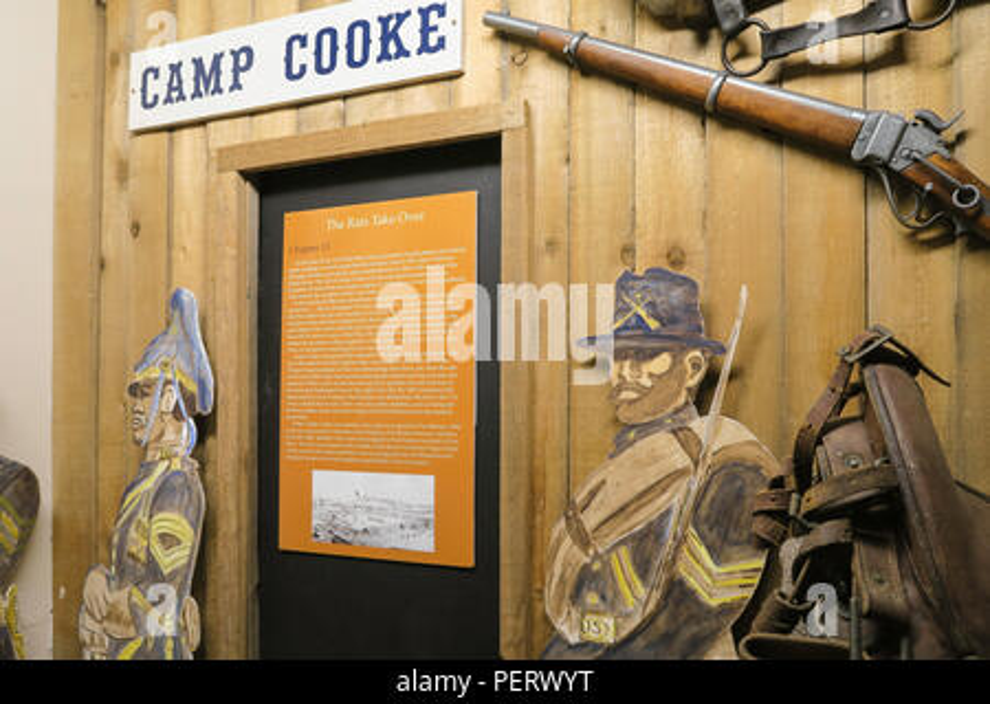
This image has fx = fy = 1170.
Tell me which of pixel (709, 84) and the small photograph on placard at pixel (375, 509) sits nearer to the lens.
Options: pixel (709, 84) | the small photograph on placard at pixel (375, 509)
pixel (709, 84)
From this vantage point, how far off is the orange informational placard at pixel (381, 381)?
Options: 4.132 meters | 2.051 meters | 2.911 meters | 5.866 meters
2.051 meters
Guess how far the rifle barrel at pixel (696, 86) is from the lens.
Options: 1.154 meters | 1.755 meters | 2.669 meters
1.755 meters
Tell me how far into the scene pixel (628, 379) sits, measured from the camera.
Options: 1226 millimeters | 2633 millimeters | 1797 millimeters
1797 millimeters
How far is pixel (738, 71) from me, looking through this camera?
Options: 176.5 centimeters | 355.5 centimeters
176.5 centimeters
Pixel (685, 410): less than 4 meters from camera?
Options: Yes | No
Yes
